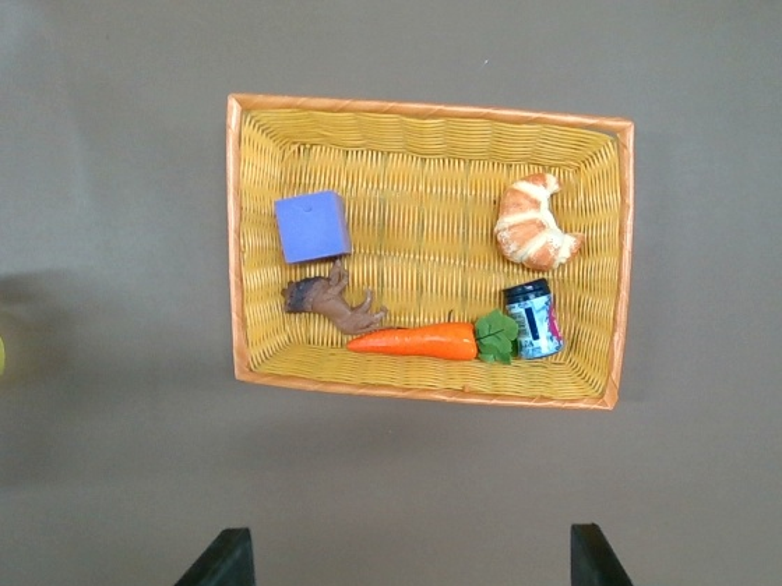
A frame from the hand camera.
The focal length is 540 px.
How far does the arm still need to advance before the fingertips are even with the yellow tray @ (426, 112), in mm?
370 mm.
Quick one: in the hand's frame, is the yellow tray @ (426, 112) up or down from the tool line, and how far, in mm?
Up 229 mm.
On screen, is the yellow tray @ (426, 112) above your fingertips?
Yes.
